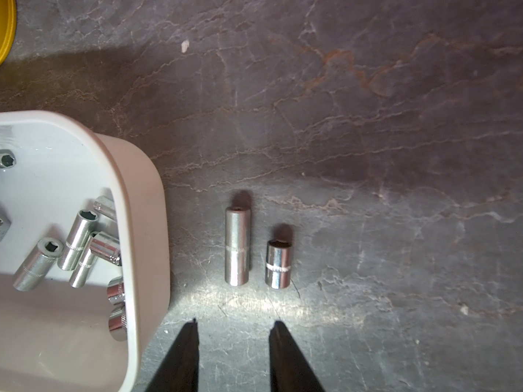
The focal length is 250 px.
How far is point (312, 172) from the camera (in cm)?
15.9
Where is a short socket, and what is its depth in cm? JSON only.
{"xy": [35, 266], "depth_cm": 20.1}
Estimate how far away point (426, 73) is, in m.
0.138
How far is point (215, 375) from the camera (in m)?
0.199
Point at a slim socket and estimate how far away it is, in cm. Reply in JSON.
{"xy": [238, 214], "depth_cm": 15.9}
